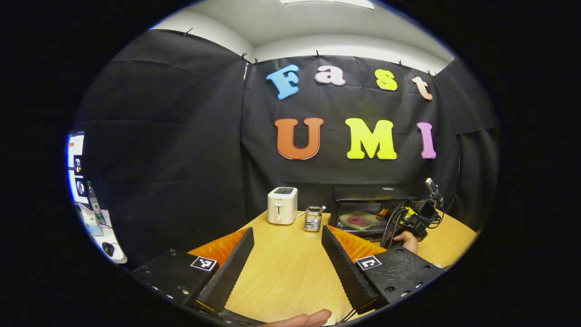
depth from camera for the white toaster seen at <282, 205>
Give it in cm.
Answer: About 60.0 cm
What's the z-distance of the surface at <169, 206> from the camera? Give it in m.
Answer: About 0.495 m
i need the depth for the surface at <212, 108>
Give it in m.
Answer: About 0.692 m
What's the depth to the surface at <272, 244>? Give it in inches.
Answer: About 17.3 in
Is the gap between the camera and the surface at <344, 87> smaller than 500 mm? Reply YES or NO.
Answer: NO
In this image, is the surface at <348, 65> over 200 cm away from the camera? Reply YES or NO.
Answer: NO
